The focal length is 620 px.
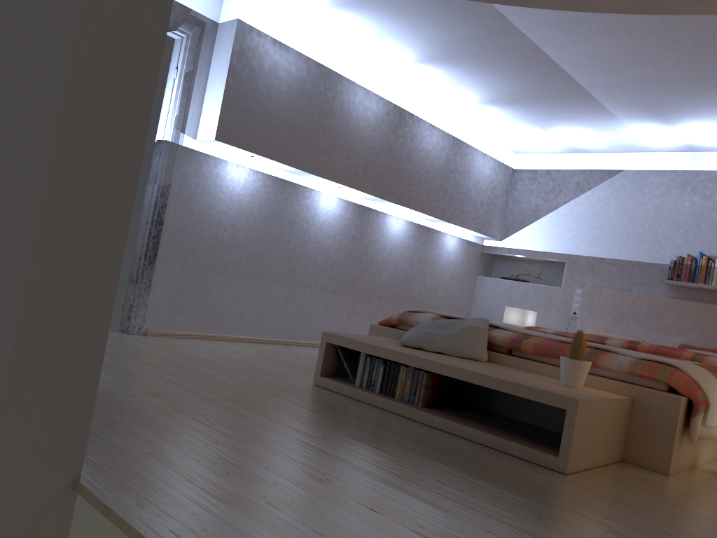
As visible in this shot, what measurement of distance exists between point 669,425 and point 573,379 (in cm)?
47

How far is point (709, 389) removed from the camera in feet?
9.88

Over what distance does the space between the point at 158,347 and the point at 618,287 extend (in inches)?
173

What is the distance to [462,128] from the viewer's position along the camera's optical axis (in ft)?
20.3

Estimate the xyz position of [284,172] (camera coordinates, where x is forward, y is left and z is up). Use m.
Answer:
(4.89, 0.58, 0.76)

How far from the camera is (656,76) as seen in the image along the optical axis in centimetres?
428

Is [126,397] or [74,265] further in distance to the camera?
[126,397]

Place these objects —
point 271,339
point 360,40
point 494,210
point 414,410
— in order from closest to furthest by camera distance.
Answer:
point 414,410, point 360,40, point 271,339, point 494,210

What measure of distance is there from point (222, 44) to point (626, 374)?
327cm

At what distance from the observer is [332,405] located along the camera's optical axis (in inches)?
119

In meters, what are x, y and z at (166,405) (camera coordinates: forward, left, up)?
(2.42, 0.75, -0.53)

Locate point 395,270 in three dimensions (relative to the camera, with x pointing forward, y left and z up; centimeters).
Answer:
(604, -36, -1)

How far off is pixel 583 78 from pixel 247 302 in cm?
300

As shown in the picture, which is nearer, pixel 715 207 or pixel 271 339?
pixel 271 339

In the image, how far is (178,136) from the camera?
418 centimetres

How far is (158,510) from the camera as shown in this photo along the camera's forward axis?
144 cm

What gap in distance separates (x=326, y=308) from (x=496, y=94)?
232 centimetres

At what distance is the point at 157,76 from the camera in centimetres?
156

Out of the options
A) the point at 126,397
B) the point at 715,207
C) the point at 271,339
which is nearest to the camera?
the point at 126,397

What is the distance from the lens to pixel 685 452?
2.96 meters

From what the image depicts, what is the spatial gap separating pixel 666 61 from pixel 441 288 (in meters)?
3.23

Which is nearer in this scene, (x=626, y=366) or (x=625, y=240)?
(x=626, y=366)

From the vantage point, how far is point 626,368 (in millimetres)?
3085
